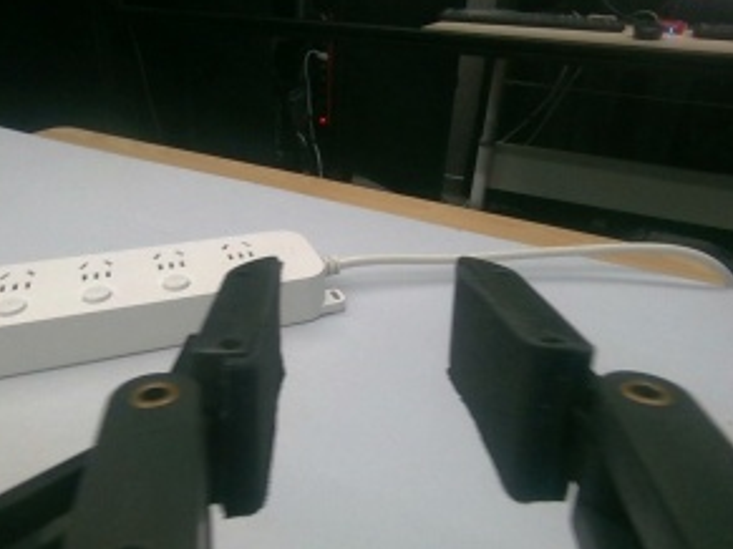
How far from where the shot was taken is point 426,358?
1.014 feet

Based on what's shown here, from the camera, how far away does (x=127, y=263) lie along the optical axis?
1.022 feet

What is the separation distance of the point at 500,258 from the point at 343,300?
12.9 cm

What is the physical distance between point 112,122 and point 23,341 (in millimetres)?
1486

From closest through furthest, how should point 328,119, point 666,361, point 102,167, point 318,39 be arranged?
point 666,361, point 102,167, point 318,39, point 328,119

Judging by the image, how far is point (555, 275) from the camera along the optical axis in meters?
0.410

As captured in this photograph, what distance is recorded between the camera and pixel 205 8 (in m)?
1.474

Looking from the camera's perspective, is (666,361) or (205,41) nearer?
(666,361)

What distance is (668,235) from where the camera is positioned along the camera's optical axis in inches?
78.75

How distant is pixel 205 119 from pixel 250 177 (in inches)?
47.33

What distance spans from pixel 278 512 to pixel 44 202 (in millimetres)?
380

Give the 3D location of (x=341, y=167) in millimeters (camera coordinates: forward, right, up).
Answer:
(2350, -114, 461)

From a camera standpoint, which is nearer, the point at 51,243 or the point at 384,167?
the point at 51,243

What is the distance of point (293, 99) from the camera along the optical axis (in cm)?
199.9

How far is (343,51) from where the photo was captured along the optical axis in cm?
219.2

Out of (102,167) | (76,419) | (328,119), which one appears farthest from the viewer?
(328,119)

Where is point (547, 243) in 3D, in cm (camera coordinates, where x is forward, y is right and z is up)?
(49.1, 15.4, 2.8)

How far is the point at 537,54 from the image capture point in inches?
41.85

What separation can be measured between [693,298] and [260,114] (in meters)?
1.535

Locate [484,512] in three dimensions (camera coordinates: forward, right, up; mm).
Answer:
(223, 46, -94)

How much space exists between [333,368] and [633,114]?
194.5 cm

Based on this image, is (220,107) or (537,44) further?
(220,107)

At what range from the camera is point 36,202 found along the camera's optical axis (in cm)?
45.2
